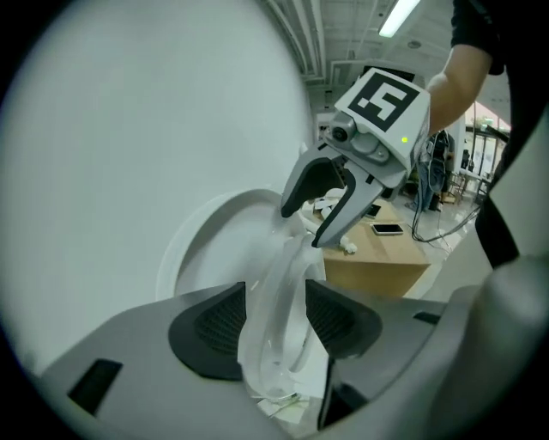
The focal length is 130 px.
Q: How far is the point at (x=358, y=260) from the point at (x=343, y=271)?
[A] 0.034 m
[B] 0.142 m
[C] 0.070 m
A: C
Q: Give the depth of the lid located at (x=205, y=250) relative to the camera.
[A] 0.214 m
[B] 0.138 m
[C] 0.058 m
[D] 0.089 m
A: B
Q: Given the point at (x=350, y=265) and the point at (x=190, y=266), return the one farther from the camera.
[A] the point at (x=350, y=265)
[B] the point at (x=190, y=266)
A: A
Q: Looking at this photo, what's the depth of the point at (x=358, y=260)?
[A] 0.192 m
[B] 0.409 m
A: B
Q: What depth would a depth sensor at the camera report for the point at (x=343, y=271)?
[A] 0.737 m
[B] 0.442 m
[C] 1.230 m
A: B
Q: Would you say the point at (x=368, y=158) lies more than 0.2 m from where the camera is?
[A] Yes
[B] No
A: B
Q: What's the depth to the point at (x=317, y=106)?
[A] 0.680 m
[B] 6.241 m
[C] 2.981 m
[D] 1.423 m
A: C
